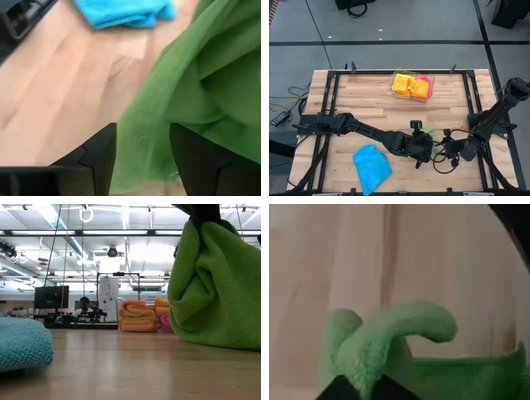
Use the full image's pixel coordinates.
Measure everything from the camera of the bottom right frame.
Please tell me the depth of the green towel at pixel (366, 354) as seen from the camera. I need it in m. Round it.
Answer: About 0.10 m.
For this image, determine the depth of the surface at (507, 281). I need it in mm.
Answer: About 297 mm.
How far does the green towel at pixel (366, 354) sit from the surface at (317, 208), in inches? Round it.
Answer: About 12 in.
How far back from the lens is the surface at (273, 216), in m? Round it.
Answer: About 0.40 m.
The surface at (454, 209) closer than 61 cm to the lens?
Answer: Yes.
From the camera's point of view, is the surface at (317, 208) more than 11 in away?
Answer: Yes.
